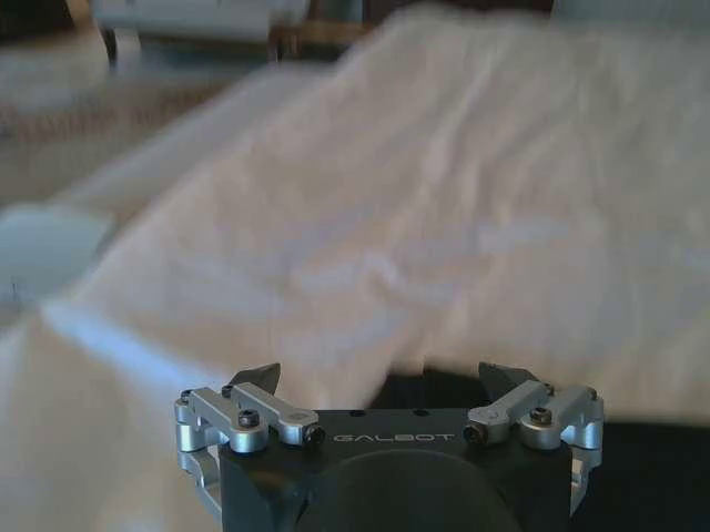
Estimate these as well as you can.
Find the distance between the dark cloth at [649, 467] and the camera. 0.249 metres
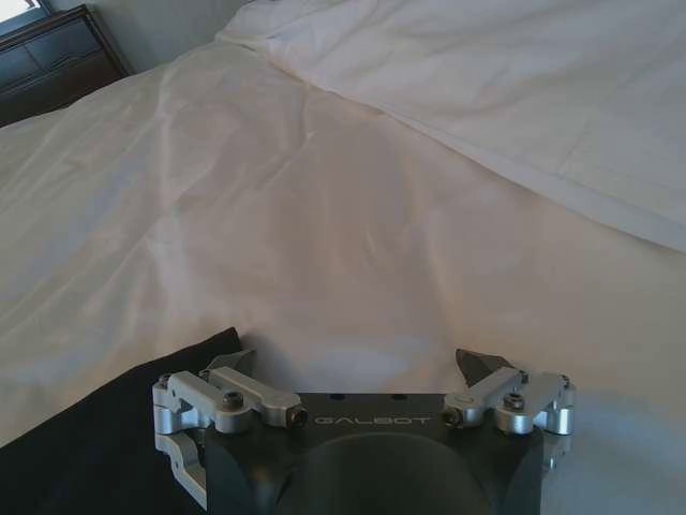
Find the distance between the point at [659, 119] and the camera. 0.183 metres
